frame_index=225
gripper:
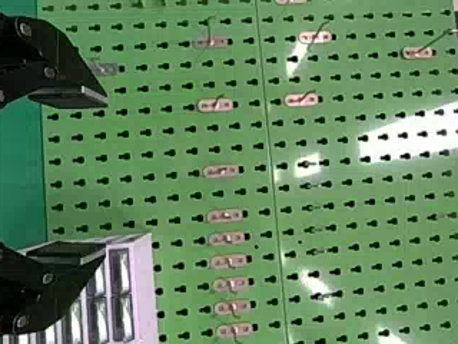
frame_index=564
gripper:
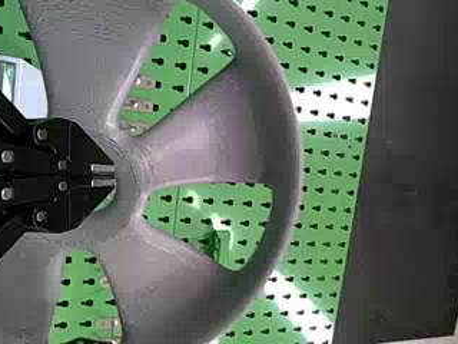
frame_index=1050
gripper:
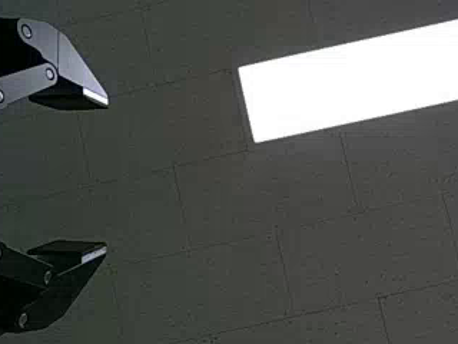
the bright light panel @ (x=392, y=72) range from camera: 1073 mm
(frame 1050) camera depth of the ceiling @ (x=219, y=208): 1073 mm
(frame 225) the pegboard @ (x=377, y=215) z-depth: 700 mm
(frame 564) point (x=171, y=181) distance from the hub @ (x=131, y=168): 32 mm
